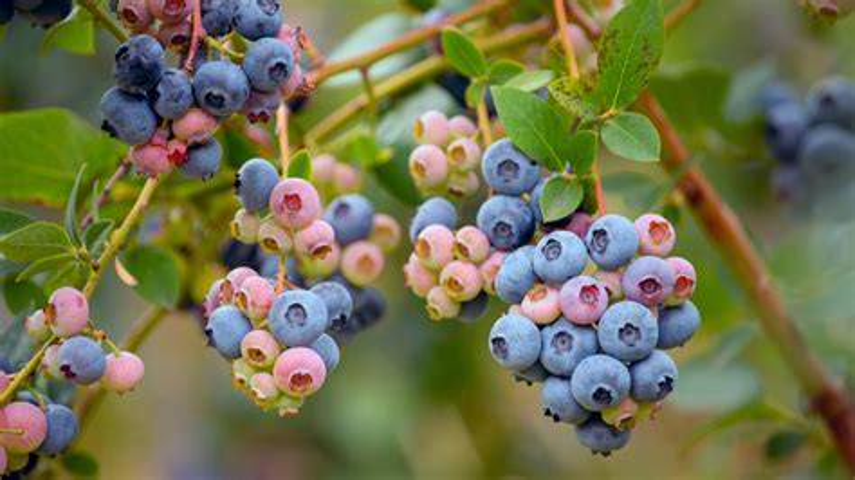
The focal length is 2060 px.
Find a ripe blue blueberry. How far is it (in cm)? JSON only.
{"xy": [505, 222], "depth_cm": 51.4}
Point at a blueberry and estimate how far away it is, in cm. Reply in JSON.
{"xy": [509, 168], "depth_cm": 52.2}
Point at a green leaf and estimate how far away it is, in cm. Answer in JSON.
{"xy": [534, 127], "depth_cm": 52.1}
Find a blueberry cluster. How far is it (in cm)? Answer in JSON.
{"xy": [444, 156], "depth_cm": 56.0}
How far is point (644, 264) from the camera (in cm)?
49.5
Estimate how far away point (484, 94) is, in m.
0.577
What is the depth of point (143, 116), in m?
0.495
